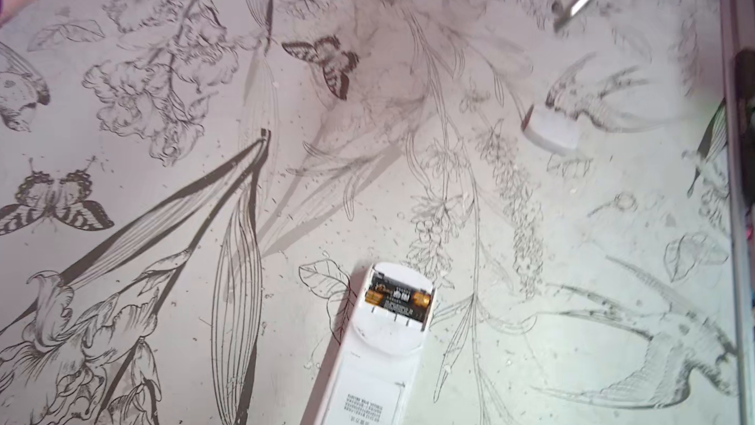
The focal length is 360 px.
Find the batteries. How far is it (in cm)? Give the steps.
Pixel: (398, 299)
Edge pixels: (369, 285), (429, 310)
Apparent size = √((429 - 369)² + (310 - 285)²) = 65 px
Real size ≈ 4.7 cm
Depth = focal length × real size / apparent size = 360 × 4.7 / 65 = 26.0 cm
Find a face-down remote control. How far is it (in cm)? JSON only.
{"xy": [357, 417], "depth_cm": 23.0}
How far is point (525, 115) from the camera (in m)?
0.36
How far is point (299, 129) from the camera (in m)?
0.33
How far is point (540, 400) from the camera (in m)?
0.26
